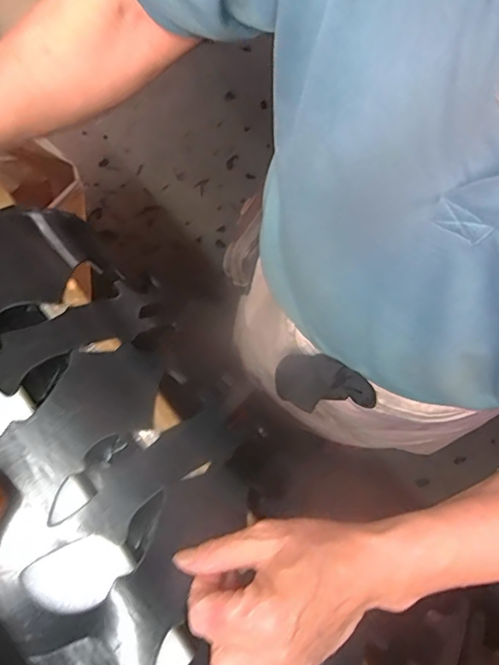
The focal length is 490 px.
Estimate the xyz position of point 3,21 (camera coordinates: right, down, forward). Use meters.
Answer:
(-0.754, -0.953, 1.509)

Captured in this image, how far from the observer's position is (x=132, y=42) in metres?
0.368

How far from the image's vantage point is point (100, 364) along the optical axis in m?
0.386

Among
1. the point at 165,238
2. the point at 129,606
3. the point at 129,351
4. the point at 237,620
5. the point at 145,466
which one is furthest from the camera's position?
the point at 165,238

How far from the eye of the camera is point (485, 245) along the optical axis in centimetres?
23.4

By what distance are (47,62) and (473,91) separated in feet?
1.027

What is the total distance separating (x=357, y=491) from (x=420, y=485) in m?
0.161

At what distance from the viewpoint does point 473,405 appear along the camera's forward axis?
15.24 inches

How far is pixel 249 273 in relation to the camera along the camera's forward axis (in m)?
0.518

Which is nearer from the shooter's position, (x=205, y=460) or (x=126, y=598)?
(x=126, y=598)

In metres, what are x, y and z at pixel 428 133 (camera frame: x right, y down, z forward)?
(0.079, -0.088, 0.218)

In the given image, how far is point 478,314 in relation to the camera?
0.910 feet

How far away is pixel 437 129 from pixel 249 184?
1.307 metres

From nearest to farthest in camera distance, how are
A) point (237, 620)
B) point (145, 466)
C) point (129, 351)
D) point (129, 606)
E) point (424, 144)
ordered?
1. point (424, 144)
2. point (237, 620)
3. point (129, 606)
4. point (145, 466)
5. point (129, 351)

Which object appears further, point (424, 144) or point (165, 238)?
point (165, 238)

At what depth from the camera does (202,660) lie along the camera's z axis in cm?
32.1

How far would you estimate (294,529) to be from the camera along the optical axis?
326 millimetres

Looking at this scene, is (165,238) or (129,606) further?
(165,238)

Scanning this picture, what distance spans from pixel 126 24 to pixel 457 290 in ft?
0.984

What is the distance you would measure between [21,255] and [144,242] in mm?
1026

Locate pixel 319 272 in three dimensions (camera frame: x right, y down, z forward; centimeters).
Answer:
(5.1, -4.4, 35.9)

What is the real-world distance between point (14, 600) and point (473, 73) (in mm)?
394

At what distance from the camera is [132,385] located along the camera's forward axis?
39.0cm
